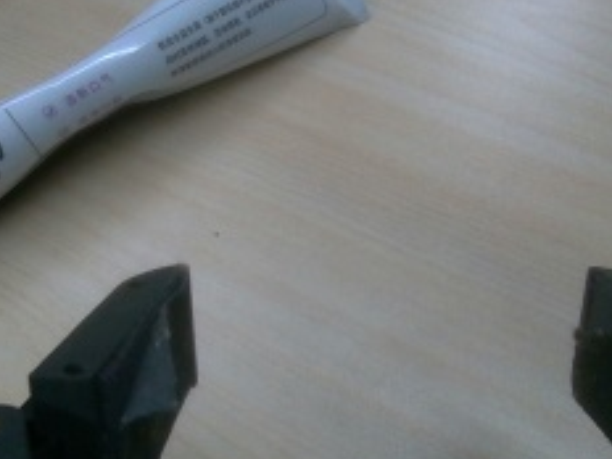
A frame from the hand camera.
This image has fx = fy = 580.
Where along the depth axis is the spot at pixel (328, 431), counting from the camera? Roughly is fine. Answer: Roughly 133mm.
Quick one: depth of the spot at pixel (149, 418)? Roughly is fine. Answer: 76mm from the camera.
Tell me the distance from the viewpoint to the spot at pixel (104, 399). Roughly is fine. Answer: Somewhere near 63mm.
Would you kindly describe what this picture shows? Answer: A white tube with printed writing lies on a light wood-grain surface, with two dark gripper fingers visible at the lower left and right edges.
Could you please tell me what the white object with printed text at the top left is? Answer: A squeeze tube, possibly toothpaste.
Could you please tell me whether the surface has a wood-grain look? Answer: Yes, it does.
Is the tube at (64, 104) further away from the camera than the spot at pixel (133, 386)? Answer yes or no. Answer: Yes.
